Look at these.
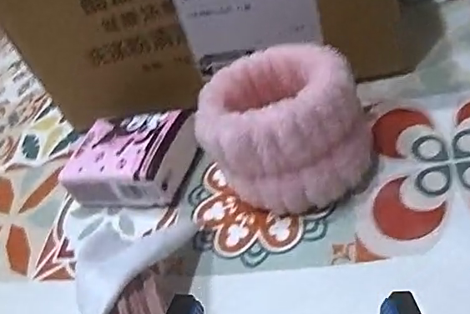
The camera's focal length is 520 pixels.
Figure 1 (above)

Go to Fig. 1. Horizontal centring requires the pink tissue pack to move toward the right.
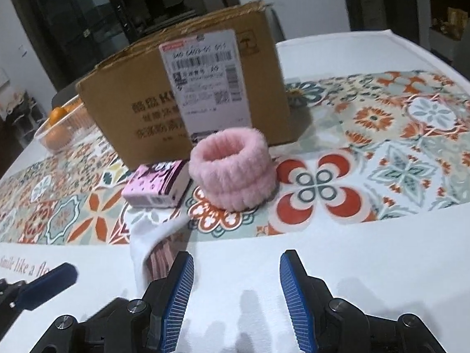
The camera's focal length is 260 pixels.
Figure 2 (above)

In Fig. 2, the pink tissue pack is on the left.
